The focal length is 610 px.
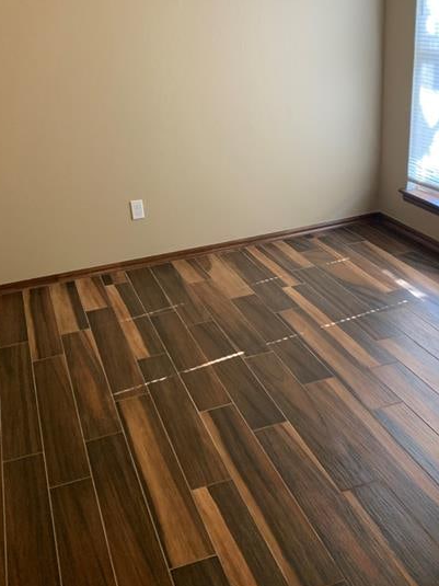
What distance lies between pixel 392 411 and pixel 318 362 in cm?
41

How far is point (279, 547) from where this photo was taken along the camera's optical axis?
67.4 inches

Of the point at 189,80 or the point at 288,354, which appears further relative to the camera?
the point at 189,80

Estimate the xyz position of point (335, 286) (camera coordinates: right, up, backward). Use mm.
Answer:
(595, 35, -3126)

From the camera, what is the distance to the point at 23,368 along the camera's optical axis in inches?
103

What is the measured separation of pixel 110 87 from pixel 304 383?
182 centimetres

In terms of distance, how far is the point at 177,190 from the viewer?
3.44 m

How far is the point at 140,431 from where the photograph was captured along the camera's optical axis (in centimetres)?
221

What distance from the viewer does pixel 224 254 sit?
142 inches

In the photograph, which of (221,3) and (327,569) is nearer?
(327,569)

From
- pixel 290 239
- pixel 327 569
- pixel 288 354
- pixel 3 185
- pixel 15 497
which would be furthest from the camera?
pixel 290 239

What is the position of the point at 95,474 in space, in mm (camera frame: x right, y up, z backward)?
(-410, -601, -2024)

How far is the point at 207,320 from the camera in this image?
2.90 m

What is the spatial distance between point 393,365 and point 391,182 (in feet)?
5.37

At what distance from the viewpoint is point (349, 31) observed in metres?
3.42

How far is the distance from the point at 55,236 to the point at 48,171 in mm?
358

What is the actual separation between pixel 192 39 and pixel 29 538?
2.48 meters

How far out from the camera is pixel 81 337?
2.83 m

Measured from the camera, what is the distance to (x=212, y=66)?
324 cm

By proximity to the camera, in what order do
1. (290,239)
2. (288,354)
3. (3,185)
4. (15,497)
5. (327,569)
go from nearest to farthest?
(327,569) < (15,497) < (288,354) < (3,185) < (290,239)

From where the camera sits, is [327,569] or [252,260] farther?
[252,260]

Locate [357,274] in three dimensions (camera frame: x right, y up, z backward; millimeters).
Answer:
(732, 100, -3234)

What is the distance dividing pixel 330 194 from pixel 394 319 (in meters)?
1.25
